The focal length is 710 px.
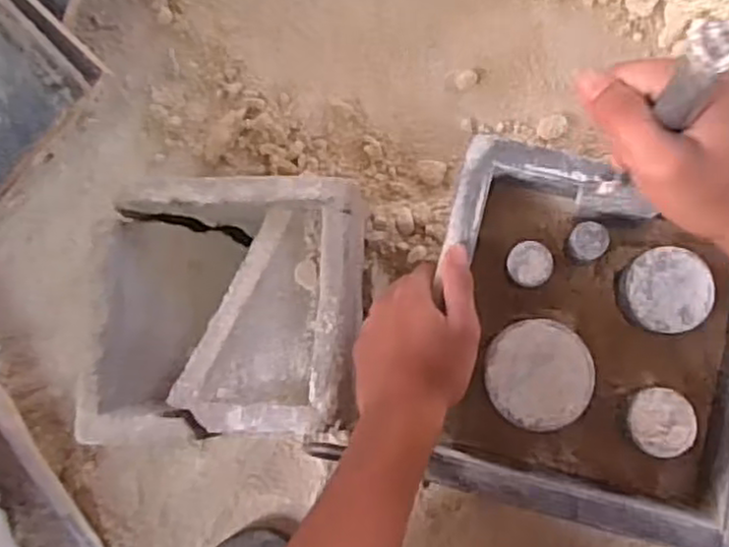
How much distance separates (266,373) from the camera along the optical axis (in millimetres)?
570

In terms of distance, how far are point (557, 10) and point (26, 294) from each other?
56.8cm

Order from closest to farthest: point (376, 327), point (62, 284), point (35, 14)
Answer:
point (376, 327), point (35, 14), point (62, 284)

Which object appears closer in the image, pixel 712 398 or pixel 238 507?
pixel 712 398

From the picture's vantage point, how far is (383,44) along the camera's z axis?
0.652 meters

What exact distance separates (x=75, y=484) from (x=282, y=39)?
0.438 metres

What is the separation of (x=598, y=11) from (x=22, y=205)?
1.873 feet

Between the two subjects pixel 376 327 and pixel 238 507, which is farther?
pixel 238 507

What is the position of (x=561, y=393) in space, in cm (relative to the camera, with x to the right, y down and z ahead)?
(13.8, 7.9, 49.1)

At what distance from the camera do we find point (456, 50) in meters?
0.641

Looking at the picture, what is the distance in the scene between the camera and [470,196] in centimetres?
51.2

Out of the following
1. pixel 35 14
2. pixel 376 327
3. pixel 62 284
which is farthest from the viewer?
pixel 62 284

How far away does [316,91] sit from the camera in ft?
2.164

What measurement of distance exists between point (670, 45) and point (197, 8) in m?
0.450

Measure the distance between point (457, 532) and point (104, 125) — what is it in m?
0.494

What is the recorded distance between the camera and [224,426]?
0.548 metres

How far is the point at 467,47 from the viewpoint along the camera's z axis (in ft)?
2.102

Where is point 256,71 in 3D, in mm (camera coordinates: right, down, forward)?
(-100, -195, 666)

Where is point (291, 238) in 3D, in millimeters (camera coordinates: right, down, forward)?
(-55, -31, 570)

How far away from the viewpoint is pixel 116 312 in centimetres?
59.8

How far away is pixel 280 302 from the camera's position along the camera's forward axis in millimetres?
572

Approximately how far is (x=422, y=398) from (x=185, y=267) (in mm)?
263
